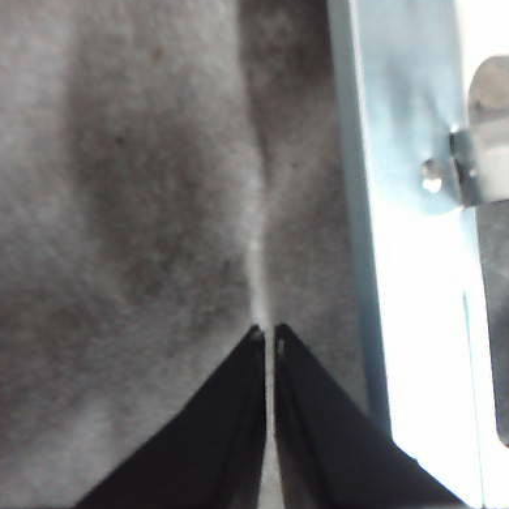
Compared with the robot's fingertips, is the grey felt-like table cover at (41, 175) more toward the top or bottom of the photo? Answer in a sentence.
The grey felt-like table cover at (41, 175) is nearer the top of the photo than the robot's fingertips.

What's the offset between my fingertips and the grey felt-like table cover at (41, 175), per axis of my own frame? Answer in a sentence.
Along the gripper's own axes, the grey felt-like table cover at (41, 175) is offset from the fingertips by 1.7 inches to the left, 1.5 inches up and 0.4 inches back.

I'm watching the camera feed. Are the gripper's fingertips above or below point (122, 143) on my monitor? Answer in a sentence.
In the shot, the gripper's fingertips are below point (122, 143).

